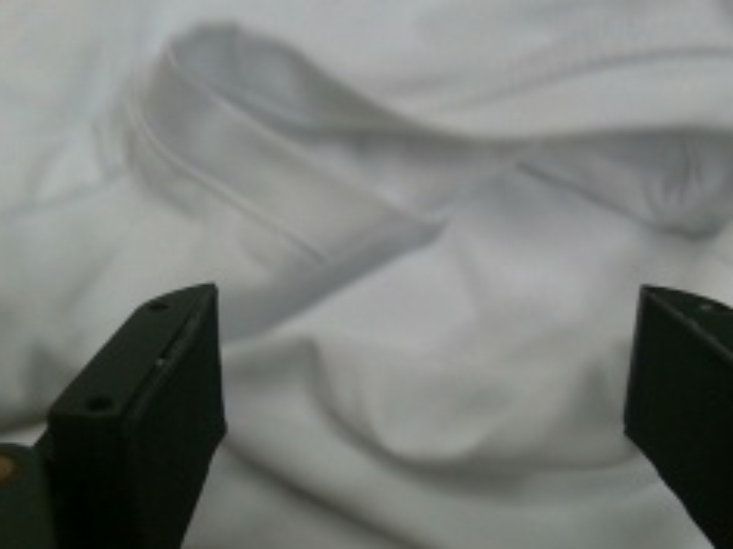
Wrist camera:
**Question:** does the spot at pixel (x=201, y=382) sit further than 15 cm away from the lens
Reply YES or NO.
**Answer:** NO.

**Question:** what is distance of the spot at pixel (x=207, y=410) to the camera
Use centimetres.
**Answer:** Maybe 8.8 cm.

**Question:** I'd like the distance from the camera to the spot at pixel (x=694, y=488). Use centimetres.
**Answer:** I'd estimate 8.4 cm.

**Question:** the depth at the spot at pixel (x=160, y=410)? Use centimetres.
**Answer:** Roughly 7.1 cm.

